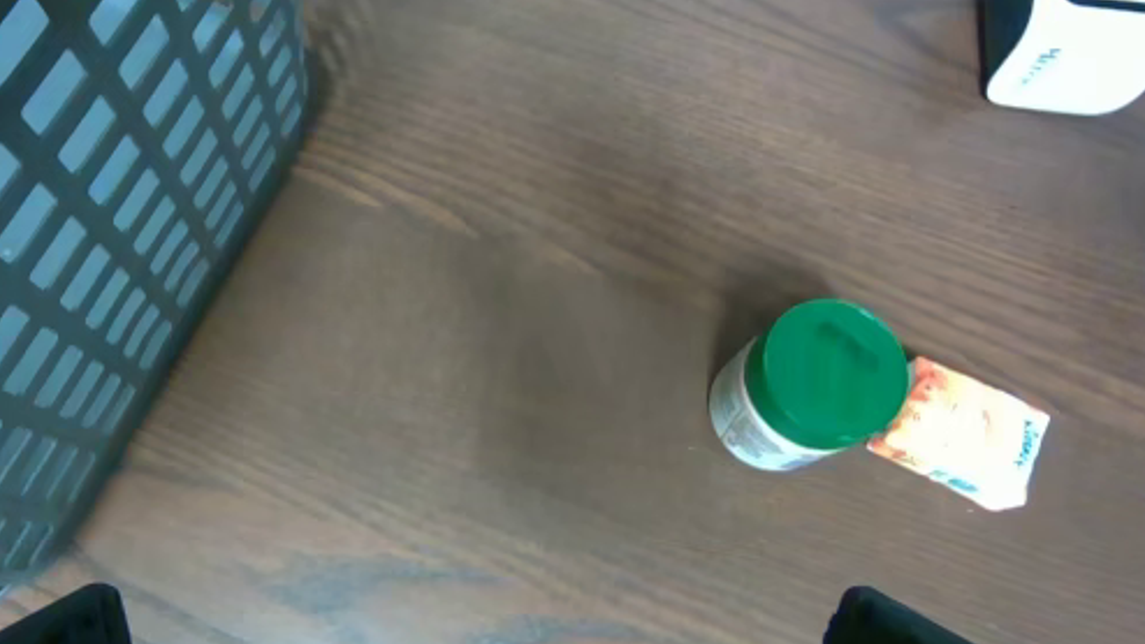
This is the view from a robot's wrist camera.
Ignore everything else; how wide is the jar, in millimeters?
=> 62 mm
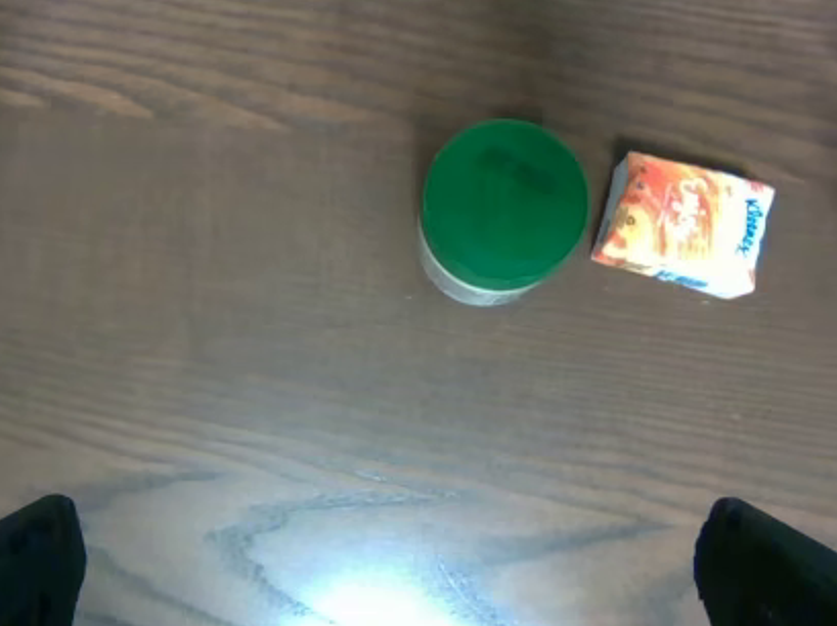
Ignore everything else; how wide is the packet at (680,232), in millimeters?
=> 71 mm
